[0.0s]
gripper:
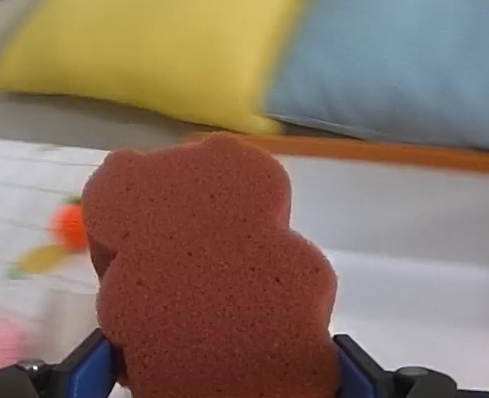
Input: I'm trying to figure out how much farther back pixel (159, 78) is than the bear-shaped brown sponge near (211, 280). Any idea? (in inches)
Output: About 16.1 inches.
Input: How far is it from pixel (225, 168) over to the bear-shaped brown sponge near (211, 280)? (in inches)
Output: About 1.4 inches.
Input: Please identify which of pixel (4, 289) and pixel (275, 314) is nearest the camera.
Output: Pixel (275, 314).
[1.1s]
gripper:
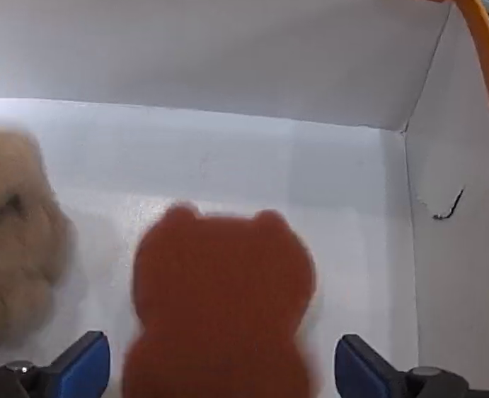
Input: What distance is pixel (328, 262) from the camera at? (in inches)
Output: About 9.9 inches.
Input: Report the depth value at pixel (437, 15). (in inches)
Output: About 8.8 inches.
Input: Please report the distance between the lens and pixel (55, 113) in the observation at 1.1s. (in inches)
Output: About 11.6 inches.
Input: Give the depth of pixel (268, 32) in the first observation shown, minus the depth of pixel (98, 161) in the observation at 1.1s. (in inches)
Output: 10.0 inches.
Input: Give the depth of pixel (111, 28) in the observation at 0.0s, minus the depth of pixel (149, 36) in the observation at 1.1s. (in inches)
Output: 12.5 inches.
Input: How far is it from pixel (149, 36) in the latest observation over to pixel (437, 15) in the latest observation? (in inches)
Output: About 5.5 inches.
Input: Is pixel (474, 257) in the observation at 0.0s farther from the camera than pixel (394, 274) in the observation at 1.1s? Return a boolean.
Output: True
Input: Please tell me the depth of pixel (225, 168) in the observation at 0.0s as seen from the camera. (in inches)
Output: About 5.9 inches.
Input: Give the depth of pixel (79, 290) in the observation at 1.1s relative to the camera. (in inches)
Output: About 9.4 inches.
